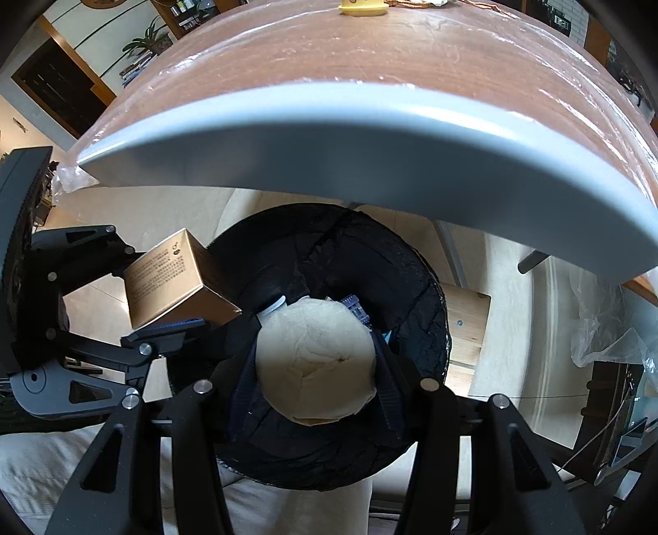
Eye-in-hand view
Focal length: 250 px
### So how far away from us is the cream paper wad at (316, 362) in this picture? No need to be exact. Say it as you would aloud.
nine centimetres

### Determine whether the surface at (229, 75) is positioned farther from the camera than the worktop at (370, 136). (Y/N)
Y

### Tell me the distance from the camera to the surface at (325, 404). No need to be exact. Say it as you would aloud.
nine centimetres

### Less than 3 centimetres between the lens and the surface at (377, 189)? (Y/N)
N

### Which is closer to the camera if you compare the surface at (459, 171) and the surface at (385, 83)?
the surface at (459, 171)

### Measure the cream paper wad at (316, 362) to the worktop at (370, 136), straight line. No need to be exact. Say it as you would aloud.
eight centimetres

### How far back from the lens is the surface at (222, 352)? No need to be exact. Say it as you would aloud.
twenty-six centimetres

